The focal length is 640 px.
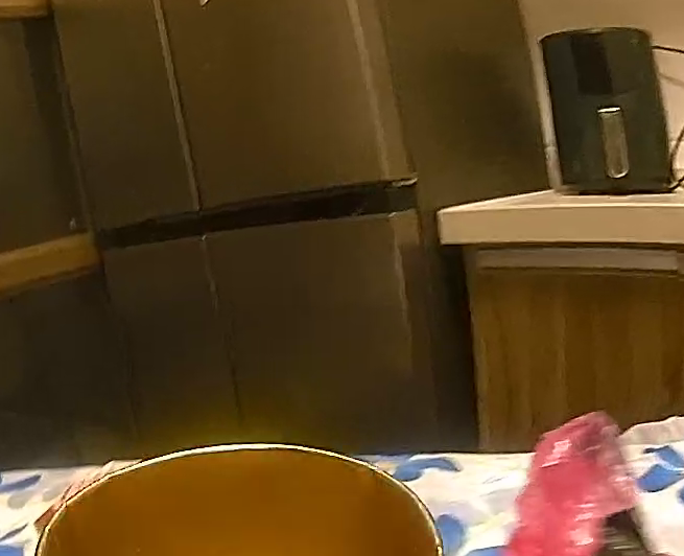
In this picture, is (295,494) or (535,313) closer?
(295,494)

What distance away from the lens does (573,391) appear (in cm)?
88.6

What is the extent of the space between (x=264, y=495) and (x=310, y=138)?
0.808m

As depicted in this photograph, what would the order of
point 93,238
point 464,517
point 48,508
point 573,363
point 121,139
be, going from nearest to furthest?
point 464,517, point 48,508, point 573,363, point 121,139, point 93,238

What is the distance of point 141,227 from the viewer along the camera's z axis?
1.176 m

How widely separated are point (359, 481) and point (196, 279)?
1.014 meters

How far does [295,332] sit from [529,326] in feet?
1.172

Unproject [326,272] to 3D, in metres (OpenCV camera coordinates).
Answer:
(-0.022, -0.008, 0.940)

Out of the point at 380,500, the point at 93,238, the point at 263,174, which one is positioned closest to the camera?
the point at 380,500

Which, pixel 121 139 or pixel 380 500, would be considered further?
pixel 121 139

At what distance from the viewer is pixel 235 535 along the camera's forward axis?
0.133 m

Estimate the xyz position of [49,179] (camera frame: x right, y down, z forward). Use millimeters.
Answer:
(-633, -244, 1327)

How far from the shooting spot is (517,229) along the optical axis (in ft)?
2.898

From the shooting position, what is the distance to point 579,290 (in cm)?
85.9

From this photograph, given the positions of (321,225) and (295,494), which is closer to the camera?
(295,494)

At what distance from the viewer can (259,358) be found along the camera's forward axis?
1056mm

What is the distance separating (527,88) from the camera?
4.313ft

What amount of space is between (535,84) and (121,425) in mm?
1217

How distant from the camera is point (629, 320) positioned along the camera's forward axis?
82.0 centimetres

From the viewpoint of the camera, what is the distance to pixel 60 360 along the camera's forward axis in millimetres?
1292

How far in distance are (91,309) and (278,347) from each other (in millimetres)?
563

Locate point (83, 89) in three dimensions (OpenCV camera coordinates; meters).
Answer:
(-0.497, -0.401, 1.194)

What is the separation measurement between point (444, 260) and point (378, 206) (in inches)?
5.55
